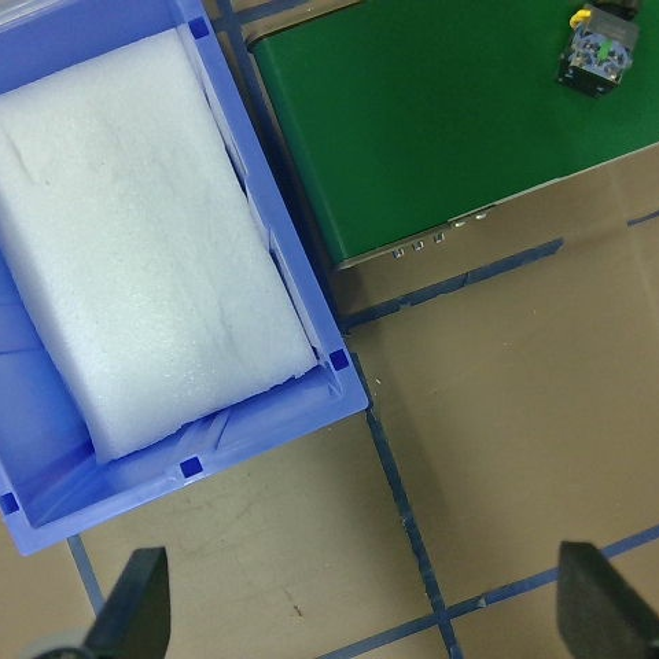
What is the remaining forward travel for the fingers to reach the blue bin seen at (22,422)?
0.208 m.
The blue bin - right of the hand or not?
No.
